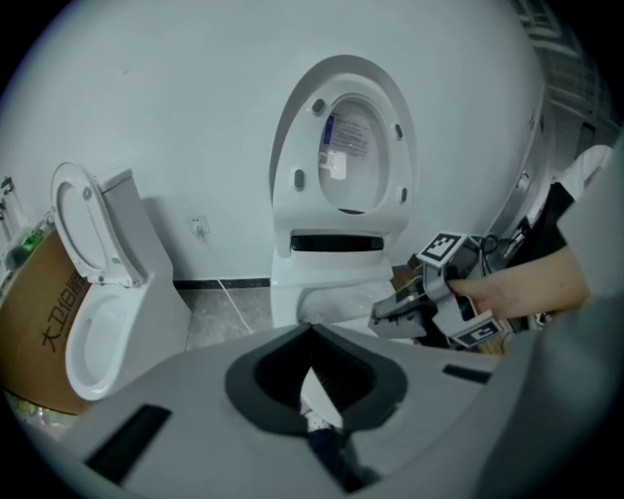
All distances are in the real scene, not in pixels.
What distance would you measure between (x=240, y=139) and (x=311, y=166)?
268mm

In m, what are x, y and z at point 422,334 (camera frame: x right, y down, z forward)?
(0.170, 0.131, 0.181)

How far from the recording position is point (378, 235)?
46.8 centimetres

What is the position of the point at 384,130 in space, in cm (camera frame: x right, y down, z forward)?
(19.6, -32.4, 32.1)

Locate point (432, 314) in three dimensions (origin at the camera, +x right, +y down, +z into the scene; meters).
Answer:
(0.183, 0.099, 0.181)

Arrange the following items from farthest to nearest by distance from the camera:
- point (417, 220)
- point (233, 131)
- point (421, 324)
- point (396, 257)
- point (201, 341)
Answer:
point (396, 257) → point (417, 220) → point (201, 341) → point (233, 131) → point (421, 324)

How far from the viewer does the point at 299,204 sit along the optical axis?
0.326 m

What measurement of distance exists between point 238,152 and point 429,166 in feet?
2.607

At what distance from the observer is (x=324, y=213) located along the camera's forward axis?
0.351 metres

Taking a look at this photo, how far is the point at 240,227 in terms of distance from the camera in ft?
1.869

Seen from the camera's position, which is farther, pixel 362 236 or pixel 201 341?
pixel 201 341

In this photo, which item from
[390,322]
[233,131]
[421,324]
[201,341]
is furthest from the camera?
[201,341]

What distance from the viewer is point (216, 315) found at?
26.73 inches

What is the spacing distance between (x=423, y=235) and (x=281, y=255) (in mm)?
957

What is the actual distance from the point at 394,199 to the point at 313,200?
23.4 centimetres

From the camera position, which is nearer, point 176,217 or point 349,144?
point 349,144

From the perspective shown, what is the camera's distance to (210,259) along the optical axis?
640 millimetres

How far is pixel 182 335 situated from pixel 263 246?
0.594 metres

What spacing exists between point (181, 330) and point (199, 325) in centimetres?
10.5

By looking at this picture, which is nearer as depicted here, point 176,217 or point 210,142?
point 210,142

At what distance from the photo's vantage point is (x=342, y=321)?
0.547 metres

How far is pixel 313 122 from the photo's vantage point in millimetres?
274

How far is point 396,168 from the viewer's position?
353 mm
